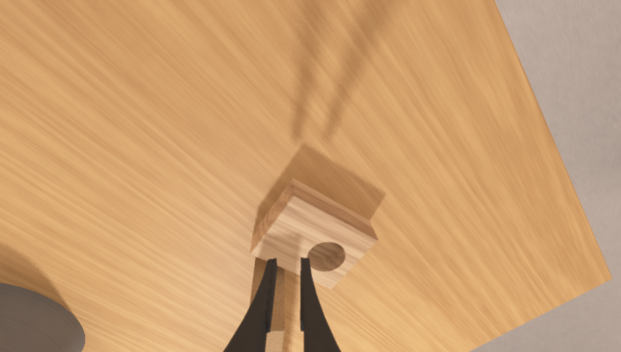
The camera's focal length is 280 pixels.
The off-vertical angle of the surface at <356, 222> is 0 deg.
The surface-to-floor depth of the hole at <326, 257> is 1.3 centimeters.
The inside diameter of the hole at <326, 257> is 2.5 centimeters.
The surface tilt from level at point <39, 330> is 90 deg.
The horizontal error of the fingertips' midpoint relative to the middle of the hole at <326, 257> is 3.2 centimeters.
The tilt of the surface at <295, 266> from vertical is 90 deg.
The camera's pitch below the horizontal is 62 deg.
